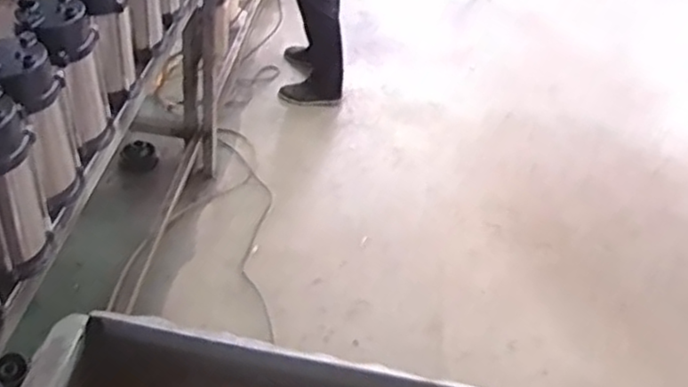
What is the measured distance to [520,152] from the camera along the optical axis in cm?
262.0

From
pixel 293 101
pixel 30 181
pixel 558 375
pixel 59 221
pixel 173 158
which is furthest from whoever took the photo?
pixel 293 101

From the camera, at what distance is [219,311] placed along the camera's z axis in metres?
1.76

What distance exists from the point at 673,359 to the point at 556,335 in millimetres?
316

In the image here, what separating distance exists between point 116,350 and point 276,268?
1.13m

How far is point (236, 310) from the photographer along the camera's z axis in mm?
1823

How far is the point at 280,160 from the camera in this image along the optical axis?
2451 mm

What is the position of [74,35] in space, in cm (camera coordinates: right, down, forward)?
(-41.9, -24.6, 104.1)

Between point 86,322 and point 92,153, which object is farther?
point 92,153

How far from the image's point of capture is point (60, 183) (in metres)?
1.05

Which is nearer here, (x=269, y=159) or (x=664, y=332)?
(x=664, y=332)

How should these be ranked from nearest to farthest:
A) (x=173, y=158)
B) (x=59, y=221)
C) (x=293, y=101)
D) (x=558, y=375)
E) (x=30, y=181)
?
(x=30, y=181)
(x=59, y=221)
(x=558, y=375)
(x=173, y=158)
(x=293, y=101)

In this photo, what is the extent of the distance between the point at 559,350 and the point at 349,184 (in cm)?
83.5

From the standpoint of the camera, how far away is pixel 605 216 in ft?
7.82

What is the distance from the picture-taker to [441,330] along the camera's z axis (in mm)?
1984

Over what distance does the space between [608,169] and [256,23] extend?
1.46 metres

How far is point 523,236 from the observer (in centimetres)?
227.2

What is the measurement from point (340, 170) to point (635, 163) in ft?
3.44

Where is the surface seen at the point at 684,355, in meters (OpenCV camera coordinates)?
(0.921, 0.444, 2.039)

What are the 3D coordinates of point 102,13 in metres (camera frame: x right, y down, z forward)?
(-0.419, -0.312, 1.170)

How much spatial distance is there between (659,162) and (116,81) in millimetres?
2088

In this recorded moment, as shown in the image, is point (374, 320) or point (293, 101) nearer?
point (374, 320)

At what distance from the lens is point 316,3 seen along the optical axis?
254.9 cm
